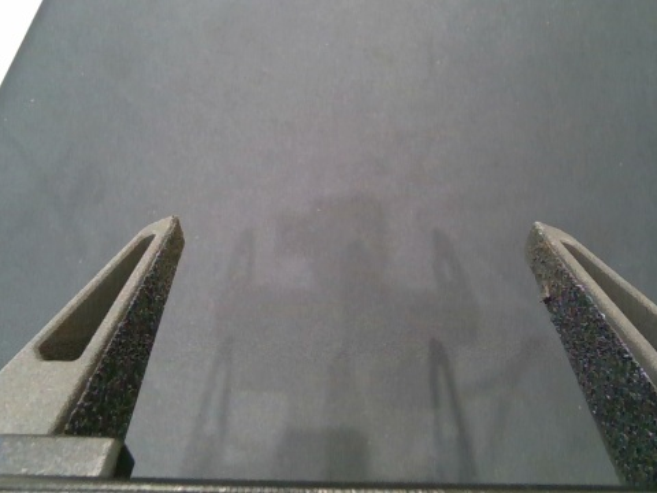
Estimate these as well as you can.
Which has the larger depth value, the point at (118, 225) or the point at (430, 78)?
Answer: The point at (430, 78)
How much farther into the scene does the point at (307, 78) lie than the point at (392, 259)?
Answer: 1.8 inches
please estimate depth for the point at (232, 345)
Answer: 8.8 inches
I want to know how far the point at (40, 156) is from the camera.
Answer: 10.3 inches
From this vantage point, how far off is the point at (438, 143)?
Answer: 10.7 inches
